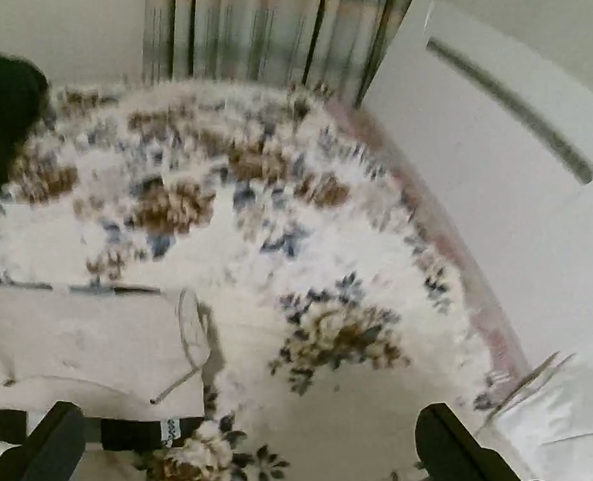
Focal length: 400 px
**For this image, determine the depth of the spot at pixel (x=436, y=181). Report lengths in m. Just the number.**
0.977

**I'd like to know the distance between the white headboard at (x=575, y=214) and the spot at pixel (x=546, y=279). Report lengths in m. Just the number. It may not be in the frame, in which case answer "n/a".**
0.138

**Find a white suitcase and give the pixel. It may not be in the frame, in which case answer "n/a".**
n/a

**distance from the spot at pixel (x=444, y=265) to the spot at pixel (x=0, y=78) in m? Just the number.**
1.056

